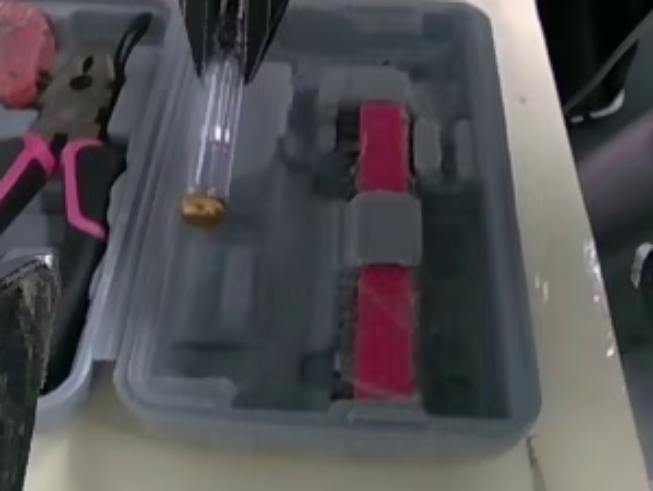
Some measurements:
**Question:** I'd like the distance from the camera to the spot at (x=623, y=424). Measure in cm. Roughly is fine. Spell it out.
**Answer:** Twenty-six centimetres.

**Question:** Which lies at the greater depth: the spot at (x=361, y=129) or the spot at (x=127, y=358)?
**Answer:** The spot at (x=361, y=129).

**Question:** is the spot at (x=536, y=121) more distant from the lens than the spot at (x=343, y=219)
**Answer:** Yes.

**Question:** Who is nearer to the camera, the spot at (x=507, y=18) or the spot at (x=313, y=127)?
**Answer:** The spot at (x=313, y=127).

